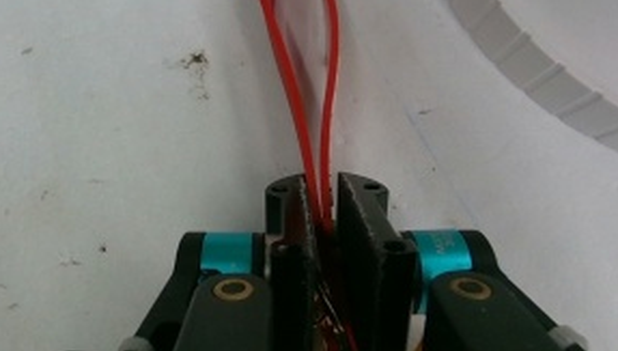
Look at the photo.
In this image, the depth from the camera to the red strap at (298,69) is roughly 119 millimetres.
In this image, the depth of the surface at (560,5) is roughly 110 millimetres.
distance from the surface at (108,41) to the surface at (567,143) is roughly 117 millimetres
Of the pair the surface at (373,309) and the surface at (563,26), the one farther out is the surface at (563,26).
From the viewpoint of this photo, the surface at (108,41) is 117 millimetres away.
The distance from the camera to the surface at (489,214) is 115 millimetres.
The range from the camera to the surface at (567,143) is 119 millimetres.
